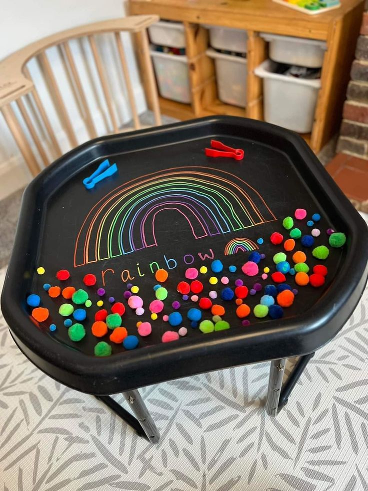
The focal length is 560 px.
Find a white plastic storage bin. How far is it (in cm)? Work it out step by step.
Pixel: (288, 98)
Edges: (260, 64), (311, 128)
Apparent size = √((311 - 260)² + (128 - 64)²) = 82 px
Real size ≈ 33.0 cm
Distance = focal length · real size / apparent size = 560 · 33.0 / 82 = 225.4 cm
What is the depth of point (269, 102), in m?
2.349
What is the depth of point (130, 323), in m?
1.345
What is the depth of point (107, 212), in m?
1.582
